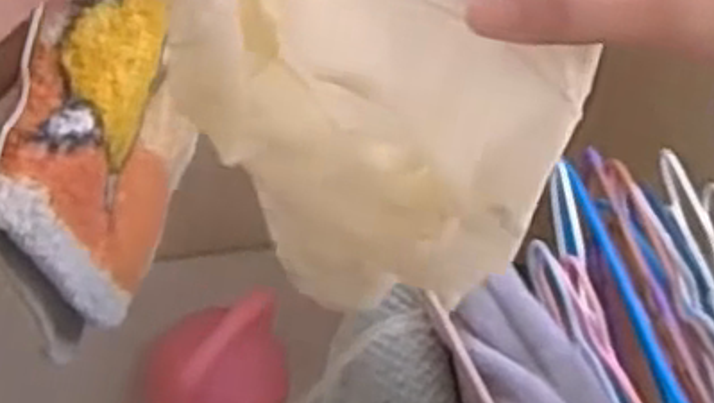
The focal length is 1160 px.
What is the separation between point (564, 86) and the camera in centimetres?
41.7

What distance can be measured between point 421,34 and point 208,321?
1184 mm

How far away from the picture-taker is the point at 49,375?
1.818 m

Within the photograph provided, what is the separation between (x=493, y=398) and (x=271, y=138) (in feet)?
0.689

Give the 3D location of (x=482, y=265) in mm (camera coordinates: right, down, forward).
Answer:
(59, 30, 560)

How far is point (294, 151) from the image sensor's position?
0.437m

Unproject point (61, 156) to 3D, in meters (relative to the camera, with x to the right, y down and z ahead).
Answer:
(-0.181, -0.027, 0.702)

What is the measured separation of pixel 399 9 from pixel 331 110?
77mm

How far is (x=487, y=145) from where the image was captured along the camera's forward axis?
435mm

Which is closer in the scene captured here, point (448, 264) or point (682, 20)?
point (682, 20)

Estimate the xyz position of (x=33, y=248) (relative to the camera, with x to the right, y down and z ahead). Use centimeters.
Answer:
(-19.4, 2.8, 68.8)

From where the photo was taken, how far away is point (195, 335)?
1.503m

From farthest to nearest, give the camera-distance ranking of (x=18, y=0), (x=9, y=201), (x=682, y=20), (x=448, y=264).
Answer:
(x=9, y=201), (x=448, y=264), (x=682, y=20), (x=18, y=0)

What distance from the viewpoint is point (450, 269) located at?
56.6 cm

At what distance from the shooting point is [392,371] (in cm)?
63.2

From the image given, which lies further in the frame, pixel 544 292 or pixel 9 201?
pixel 9 201

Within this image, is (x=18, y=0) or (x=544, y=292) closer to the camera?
(x=18, y=0)

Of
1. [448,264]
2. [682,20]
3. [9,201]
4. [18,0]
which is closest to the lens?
[18,0]

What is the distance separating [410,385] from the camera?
2.059 ft

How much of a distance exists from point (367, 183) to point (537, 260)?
0.168m

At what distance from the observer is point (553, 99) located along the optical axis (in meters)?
0.423

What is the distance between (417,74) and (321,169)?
7.2 cm

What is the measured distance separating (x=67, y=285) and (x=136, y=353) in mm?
1165
